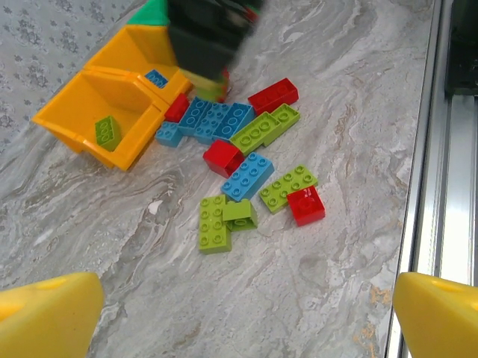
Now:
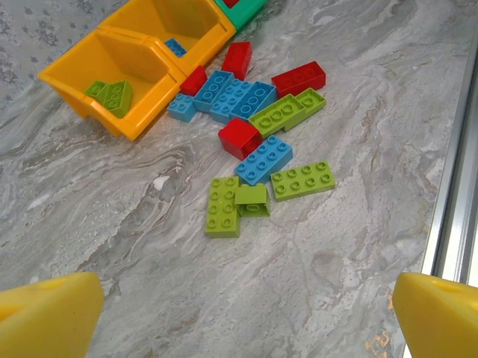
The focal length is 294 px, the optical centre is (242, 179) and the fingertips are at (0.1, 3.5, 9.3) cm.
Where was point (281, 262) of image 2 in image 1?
[271, 269]
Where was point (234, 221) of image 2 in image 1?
[224, 237]
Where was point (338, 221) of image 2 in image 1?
[320, 226]
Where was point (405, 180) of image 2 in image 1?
[377, 181]
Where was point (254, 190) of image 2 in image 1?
[239, 206]
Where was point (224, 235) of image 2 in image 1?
[217, 250]
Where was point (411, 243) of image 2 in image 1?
[387, 239]
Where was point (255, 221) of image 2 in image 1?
[244, 234]
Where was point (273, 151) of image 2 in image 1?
[255, 167]
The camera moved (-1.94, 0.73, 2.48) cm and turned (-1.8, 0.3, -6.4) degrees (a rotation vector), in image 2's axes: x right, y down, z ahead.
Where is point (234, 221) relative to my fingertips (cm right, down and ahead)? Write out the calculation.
Match in image 1: (224, 237)
Lens distortion: small
With the camera's turn undone = (224, 237) rotated by (1.8, -0.3, 6.4) degrees = (217, 225)
Shift in x = 217 − 234 = -17 px
Pixels from centre = 217 − 242 = -25 px
Depth = (focal length × move right − pixels from centre × move ahead) / shift = (294 × (-1.94) − (-25) × 2.48) / (-17) = (-570.36 − (-62)) / (-17) = -508.36 / (-17) = 29.9 cm
Right of the camera = (x − centre x) × depth / focal length = (234 − 242) × 29.9 / 294 = -0.8 cm
Down from the camera = (y − centre y) × depth / focal length = (221 − 179) × 29.9 / 294 = 4.3 cm
From the fingertips = (right, down, depth) − fingertips = (-0.8, 4.3, 29.9) − (0.1, 3.5, 9.3) = (-0.9, 0.8, 20.6) cm
Between the fingers? no
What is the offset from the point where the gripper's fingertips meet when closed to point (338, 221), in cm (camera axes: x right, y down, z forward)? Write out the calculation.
Match in image 1: (320, 226)
Lens distortion: small
With the camera's turn undone = (320, 226) rotated by (1.8, -0.3, 6.4) degrees = (313, 225)
Shift in x = 313 − 338 = -25 px
Pixels from centre = 313 − 242 = 71 px
Depth = (focal length × move right − pixels from centre × move ahead) / shift = (294 × (-1.94) − 71 × 2.48) / (-25) = (-570.36 − 176.08) / (-25) = -746.44 / (-25) = 29.9 cm
Right of the camera = (x − centre x) × depth / focal length = (338 − 242) × 29.9 / 294 = 9.8 cm
Down from the camera = (y − centre y) × depth / focal length = (221 − 179) × 29.9 / 294 = 4.3 cm
From the fingertips = (right, down, depth) − fingertips = (9.8, 4.3, 29.9) − (0.1, 3.5, 9.3) = (9.7, 0.8, 20.6) cm
Between the fingers? no
